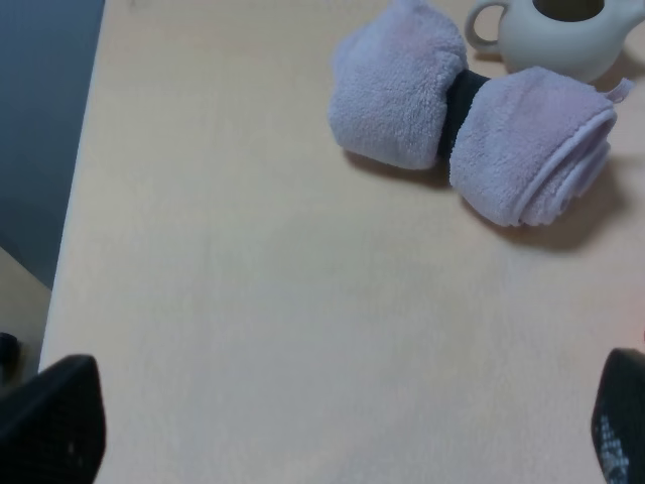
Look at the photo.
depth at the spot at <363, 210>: 43 cm
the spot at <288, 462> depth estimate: 35 cm
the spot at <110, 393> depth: 37 cm
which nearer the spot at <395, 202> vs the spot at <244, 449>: the spot at <244, 449>
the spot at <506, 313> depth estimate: 38 cm
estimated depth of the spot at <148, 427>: 36 cm
